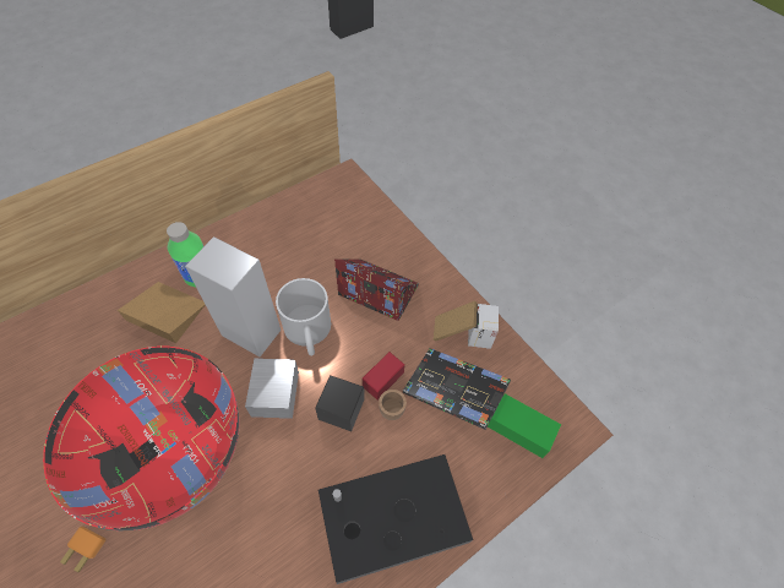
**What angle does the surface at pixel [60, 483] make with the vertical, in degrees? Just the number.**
11

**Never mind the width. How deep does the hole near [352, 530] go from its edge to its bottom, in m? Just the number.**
0.016

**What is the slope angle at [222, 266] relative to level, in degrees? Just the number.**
0

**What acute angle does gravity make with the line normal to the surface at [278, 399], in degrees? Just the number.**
0

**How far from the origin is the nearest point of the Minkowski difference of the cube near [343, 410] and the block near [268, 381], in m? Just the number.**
0.039

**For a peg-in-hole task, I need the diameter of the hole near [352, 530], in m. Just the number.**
0.022

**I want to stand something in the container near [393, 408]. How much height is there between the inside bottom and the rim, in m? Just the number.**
0.024

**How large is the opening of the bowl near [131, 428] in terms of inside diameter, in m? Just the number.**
0.233

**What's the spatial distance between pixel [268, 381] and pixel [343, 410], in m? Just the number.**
0.122

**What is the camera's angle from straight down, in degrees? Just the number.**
33

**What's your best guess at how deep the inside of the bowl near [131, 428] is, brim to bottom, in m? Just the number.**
0.090

